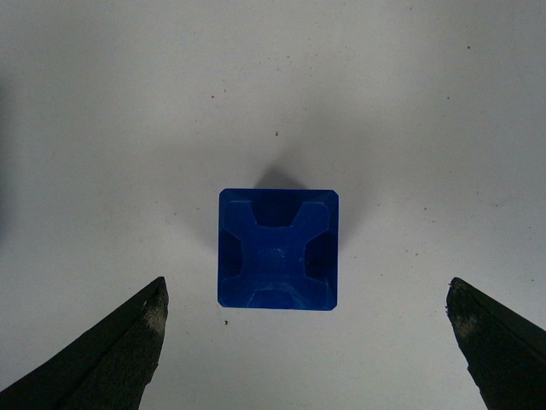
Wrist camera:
real distance the spot at (x=18, y=248) to the spot at (x=61, y=240) (centimetres): 2.9
real distance the spot at (x=285, y=149) to the spot at (x=351, y=121) (centimetres): 4.2
real distance the spot at (x=264, y=300) to the spot at (x=384, y=295) (centimetres): 10.7
the spot at (x=285, y=149) depth from viewpoint (centimetres): 19.8
the spot at (x=61, y=240) depth value (centimetres): 20.6
